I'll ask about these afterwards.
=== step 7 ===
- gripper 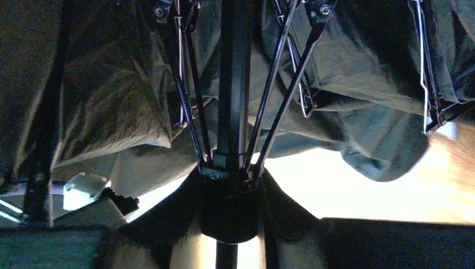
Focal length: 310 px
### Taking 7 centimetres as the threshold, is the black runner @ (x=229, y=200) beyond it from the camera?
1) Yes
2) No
1

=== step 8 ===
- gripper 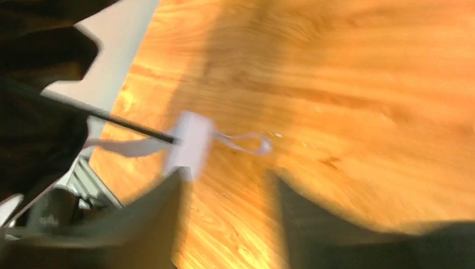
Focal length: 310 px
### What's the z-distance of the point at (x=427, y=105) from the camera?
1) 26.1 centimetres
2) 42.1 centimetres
1

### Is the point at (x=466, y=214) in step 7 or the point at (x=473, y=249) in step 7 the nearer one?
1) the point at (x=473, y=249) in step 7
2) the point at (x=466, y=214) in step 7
1

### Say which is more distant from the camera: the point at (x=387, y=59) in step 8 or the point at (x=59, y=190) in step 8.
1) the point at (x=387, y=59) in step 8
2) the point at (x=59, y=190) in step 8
2

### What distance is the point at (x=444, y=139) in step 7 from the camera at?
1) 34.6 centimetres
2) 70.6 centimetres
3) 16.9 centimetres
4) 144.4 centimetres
1

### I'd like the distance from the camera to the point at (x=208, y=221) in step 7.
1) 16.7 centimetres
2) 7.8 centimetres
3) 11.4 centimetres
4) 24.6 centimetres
3

